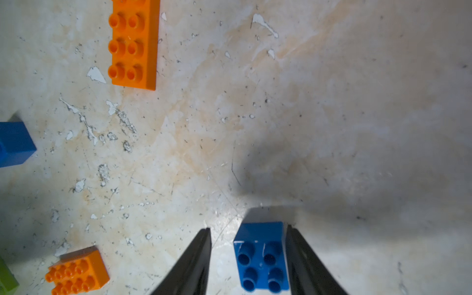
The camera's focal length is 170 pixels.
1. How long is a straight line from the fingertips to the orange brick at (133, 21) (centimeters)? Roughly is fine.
About 15 cm.
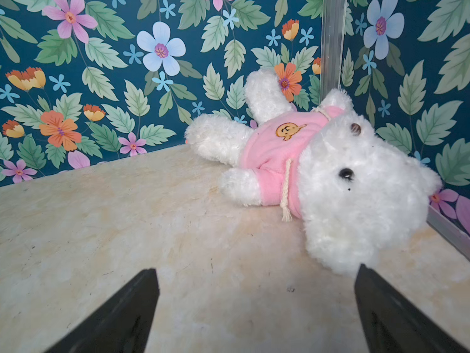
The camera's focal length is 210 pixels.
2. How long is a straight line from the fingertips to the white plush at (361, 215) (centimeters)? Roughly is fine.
About 13 cm.
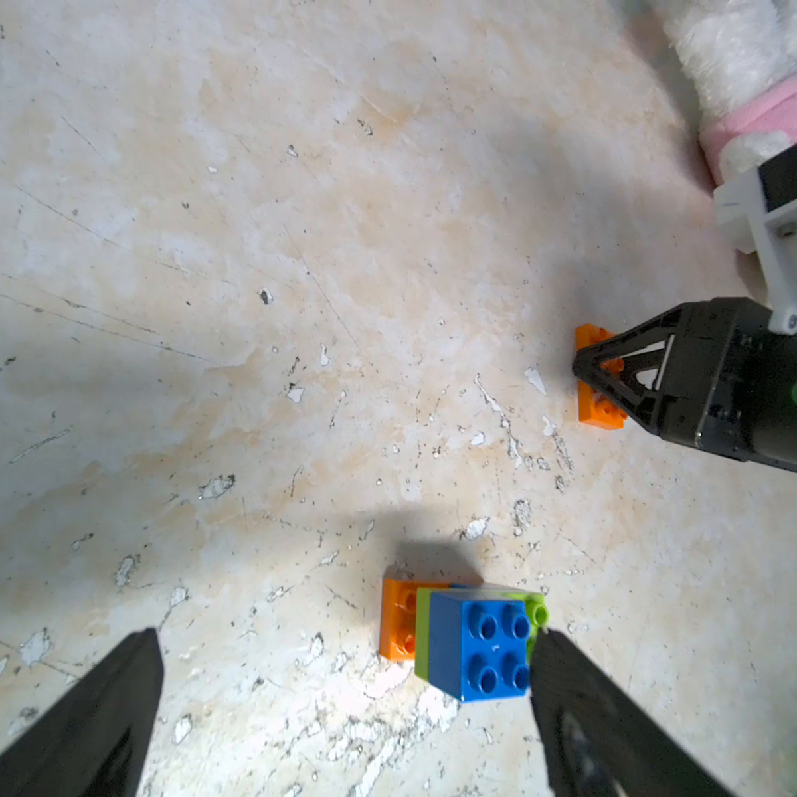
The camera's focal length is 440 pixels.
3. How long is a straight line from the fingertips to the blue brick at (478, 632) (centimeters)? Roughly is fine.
About 8 cm.
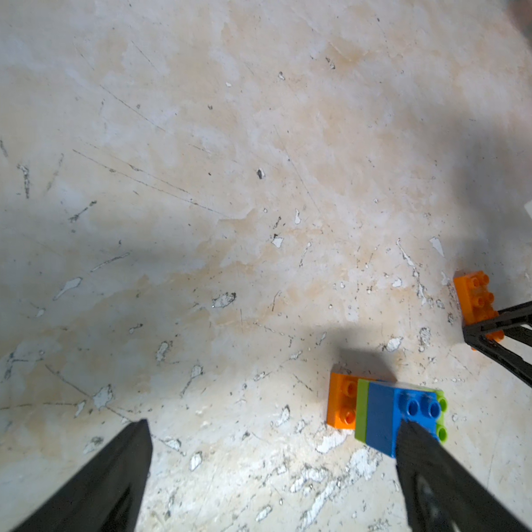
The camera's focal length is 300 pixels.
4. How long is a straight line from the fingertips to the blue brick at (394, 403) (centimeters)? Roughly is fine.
About 9 cm.
